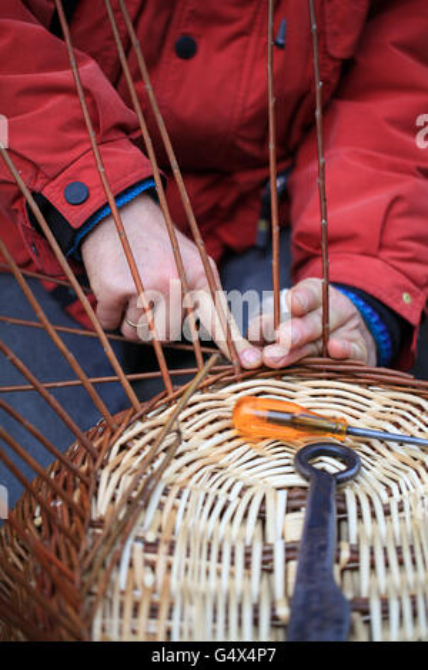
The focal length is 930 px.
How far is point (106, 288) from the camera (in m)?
0.875
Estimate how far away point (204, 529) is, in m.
0.690
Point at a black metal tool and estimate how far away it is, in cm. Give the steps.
Pixel: (320, 550)
Edge pixels: (316, 640), (325, 442)
Span in the image = √((325 − 316)² + (640 − 442)²) = 198 px
Real span ≈ 13.8 cm
Depth = focal length × real span ÷ span in the image = 930 × 13.8 ÷ 198 = 64.8 cm
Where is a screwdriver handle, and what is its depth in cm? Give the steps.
Pixel: (283, 419)
Edge pixels: (233, 412), (345, 429)
Span in the image = √((345 − 233)² + (429 − 412)²) = 113 px
Real span ≈ 9.4 cm
Depth = focal length × real span ÷ span in the image = 930 × 9.4 ÷ 113 = 77.4 cm
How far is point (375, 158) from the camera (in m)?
1.089
